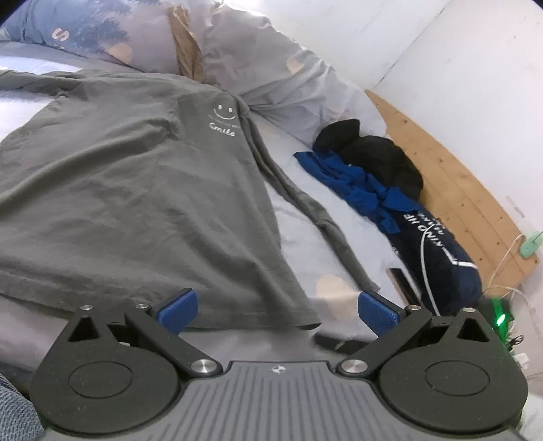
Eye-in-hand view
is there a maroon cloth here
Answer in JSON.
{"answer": false}

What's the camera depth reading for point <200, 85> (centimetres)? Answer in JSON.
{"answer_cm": 46.6}

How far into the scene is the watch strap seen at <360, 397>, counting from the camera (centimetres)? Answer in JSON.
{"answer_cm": null}

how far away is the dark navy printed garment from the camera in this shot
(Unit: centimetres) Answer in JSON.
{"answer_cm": 61.5}

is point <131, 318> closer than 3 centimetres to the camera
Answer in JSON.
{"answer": false}

